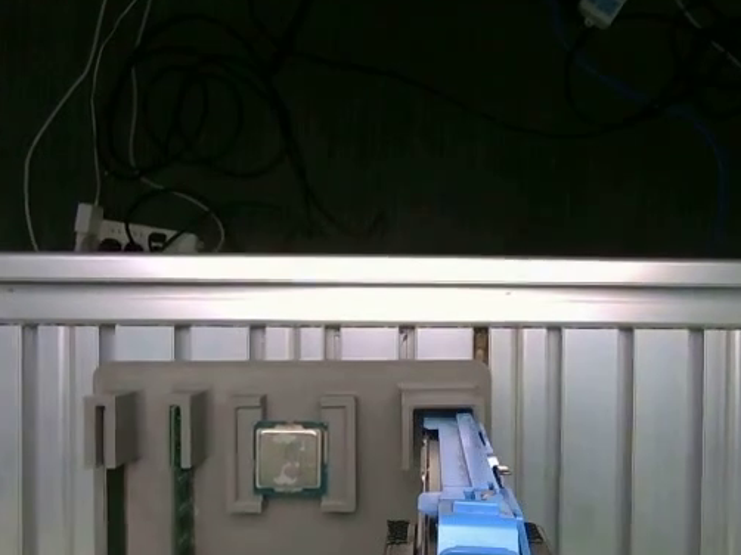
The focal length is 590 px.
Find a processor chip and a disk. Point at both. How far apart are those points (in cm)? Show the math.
Processor chip: at (291, 459), depth ≈ 29.1 cm
Disk: at (462, 450), depth ≈ 20.6 cm
Gap in the image plane ≈ 8.5 cm
Depth gap = 29.1 - 20.6 = 8.5 cm
Total distance = sqrt(gap in the image plane^2 + depth gap^2) = sqrt(8.5^2 + 8.5^2) = 12.0 cm
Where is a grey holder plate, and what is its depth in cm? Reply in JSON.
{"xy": [155, 385], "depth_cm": 29.9}
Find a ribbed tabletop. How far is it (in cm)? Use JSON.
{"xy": [700, 445], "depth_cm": 32.1}
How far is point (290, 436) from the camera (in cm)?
29.1
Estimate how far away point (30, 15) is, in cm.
111.9
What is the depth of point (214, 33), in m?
1.120
